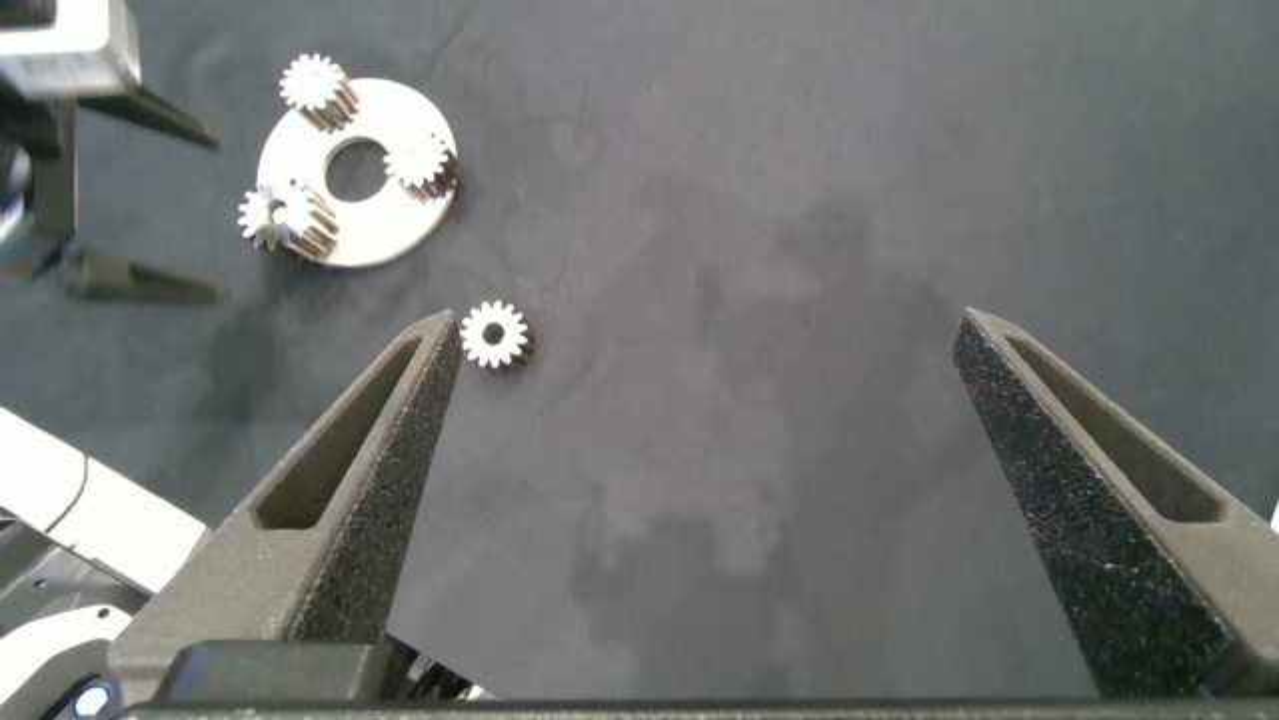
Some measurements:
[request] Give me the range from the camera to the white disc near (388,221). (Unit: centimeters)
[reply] The camera sees the white disc near (388,221) at a depth of 43.7 cm.
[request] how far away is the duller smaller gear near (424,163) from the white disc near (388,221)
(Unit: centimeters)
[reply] The white disc near (388,221) and the duller smaller gear near (424,163) are 5.2 cm apart.
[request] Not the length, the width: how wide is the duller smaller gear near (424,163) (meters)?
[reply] To grasp the duller smaller gear near (424,163), the gripper must open about 0.041 m.
